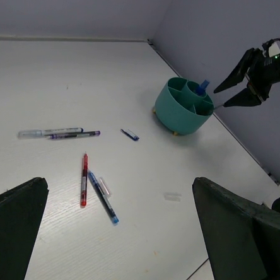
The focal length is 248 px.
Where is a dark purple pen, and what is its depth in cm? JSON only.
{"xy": [77, 134], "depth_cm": 53.5}
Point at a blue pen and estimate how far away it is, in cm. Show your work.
Pixel: (103, 198)
Opposite edges: (88, 170), (116, 223)
Span in pixels = sqrt((116 - 88)^2 + (223 - 170)^2) = 60 px
True span: about 11.8 cm
Distance = focal length * true span / span in pixels = 248 * 11.8 / 60 = 48.8 cm
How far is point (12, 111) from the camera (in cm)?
50.6
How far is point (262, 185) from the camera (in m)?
0.714
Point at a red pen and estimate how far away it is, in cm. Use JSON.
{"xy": [84, 180], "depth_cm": 47.4}
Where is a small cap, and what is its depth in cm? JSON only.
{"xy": [129, 134], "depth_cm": 60.5}
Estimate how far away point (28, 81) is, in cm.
57.5
